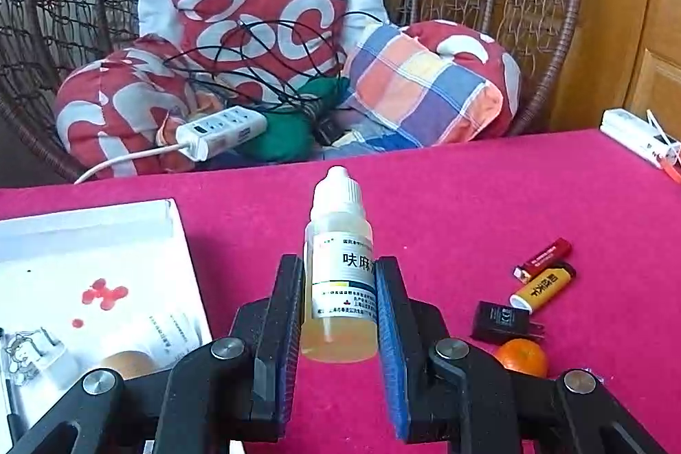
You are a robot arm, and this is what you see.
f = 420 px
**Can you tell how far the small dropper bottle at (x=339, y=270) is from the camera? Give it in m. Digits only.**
0.107

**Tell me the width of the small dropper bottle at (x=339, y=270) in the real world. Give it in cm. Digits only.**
1.9

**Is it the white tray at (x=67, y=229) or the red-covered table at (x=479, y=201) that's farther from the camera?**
red-covered table

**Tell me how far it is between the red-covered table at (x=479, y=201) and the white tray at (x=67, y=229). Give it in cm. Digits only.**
43.1

